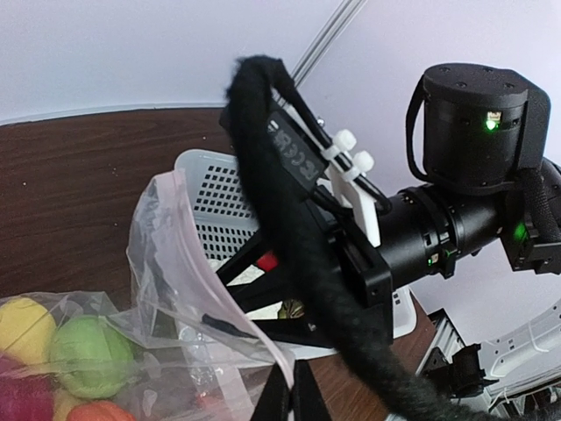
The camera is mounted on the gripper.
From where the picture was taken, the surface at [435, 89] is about 5 in away.
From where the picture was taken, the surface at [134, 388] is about 8 in away.
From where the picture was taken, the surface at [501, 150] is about 5 in away.
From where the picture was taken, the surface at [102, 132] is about 16 in away.
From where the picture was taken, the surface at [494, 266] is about 21 in away.
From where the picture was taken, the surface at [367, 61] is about 24 in away.
